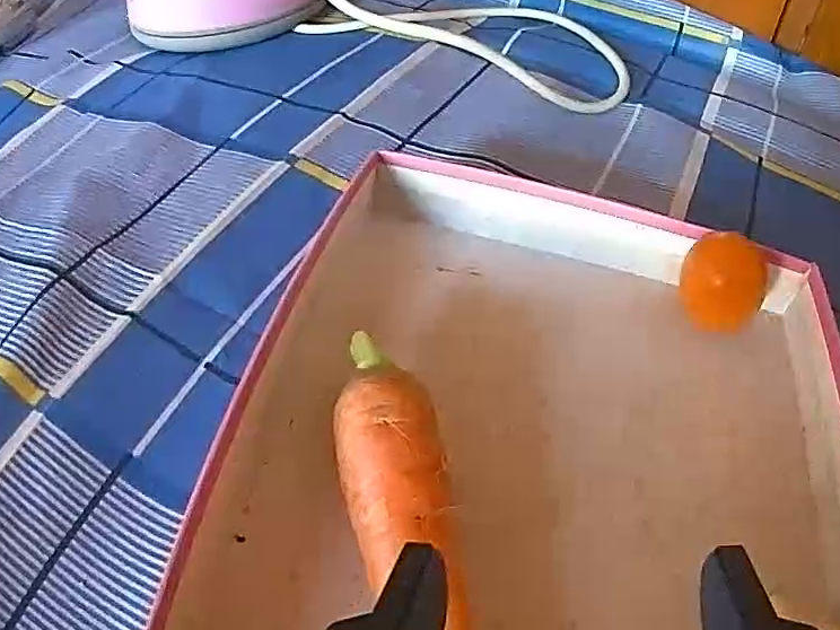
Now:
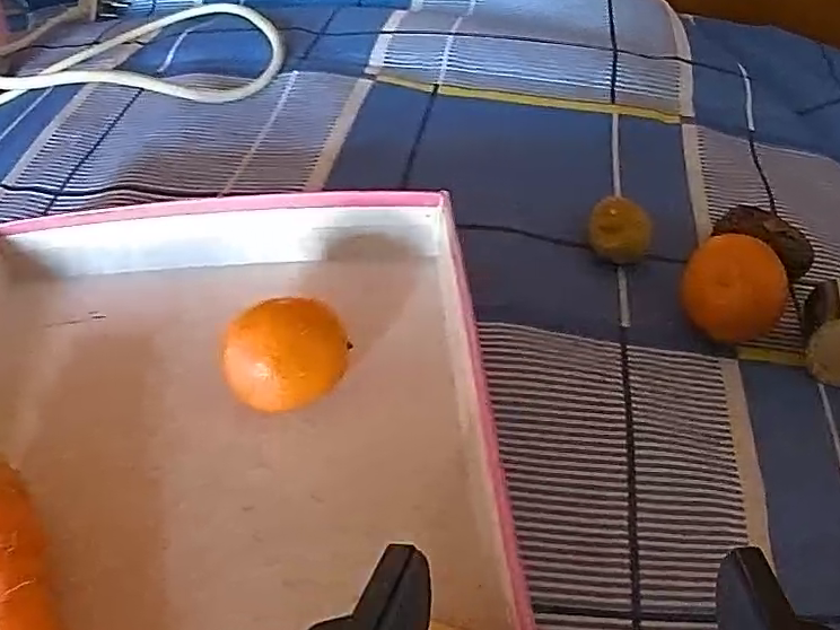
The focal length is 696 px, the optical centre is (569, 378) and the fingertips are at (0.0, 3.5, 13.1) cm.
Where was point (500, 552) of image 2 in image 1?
out of view
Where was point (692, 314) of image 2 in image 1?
out of view
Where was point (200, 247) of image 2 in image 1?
[579, 241]
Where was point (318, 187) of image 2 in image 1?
[684, 220]
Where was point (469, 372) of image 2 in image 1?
[839, 423]
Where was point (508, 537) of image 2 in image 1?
out of view
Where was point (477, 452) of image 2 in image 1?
out of view
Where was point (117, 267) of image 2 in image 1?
[492, 232]
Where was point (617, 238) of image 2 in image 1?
out of view
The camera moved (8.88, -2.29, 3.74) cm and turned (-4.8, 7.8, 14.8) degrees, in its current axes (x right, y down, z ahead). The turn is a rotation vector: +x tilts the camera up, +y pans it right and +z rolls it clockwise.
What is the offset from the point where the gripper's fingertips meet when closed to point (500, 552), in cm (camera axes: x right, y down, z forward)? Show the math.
In image 1: out of view, so can't triangulate
Estimated depth ≈ 16.2 cm
Right of the camera ≈ -1.7 cm
Down from the camera ≈ 4.2 cm
From the fingertips = (right, down, depth) - fingertips = (-1.7, 4.2, 16.2) - (0.0, 3.5, 13.1) = (-1.7, 0.7, 3.1) cm
Would the fingertips close on that exact spot? no
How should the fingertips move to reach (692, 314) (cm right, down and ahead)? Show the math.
In image 1: out of view, so can't triangulate
Estimated depth ≈ 25.3 cm
Right of the camera = (x - centre x) × depth / focal length = (692 - 569) × 25.3 / 696 = 4.5 cm
Down from the camera = (y - centre y) × depth / focal length = (314 - 378) × 25.3 / 696 = -2.3 cm
From the fingertips = (right, down, depth) - fingertips = (4.5, -2.3, 25.3) - (0.0, 3.5, 13.1) = (4.5, -5.8, 12.2) cm
Would the fingertips close on that exact spot? no
